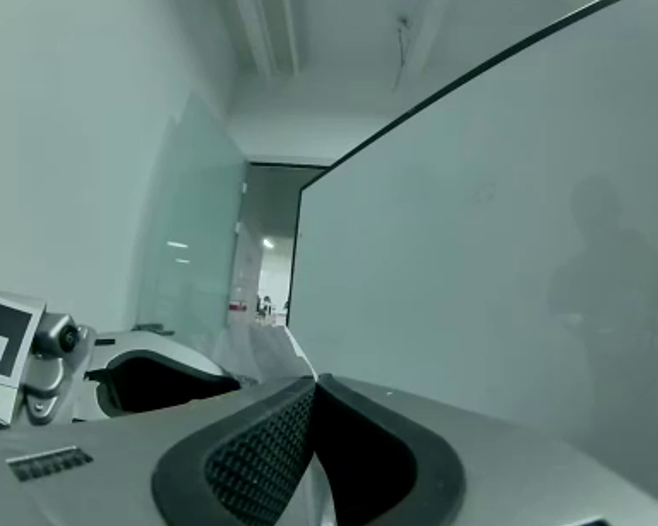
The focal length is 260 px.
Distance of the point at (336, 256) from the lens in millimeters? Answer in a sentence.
The camera's distance to the point at (336, 256) comes out to 714 mm.
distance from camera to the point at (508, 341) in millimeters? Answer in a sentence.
Along the camera's viewing axis, the point at (508, 341) is 311 mm out.
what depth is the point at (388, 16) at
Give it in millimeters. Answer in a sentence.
From the lens, the point at (388, 16) is about 1650 mm away.
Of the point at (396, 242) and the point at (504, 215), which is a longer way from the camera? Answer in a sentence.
Depth comparison of the point at (396, 242) and the point at (504, 215): the farther is the point at (396, 242).
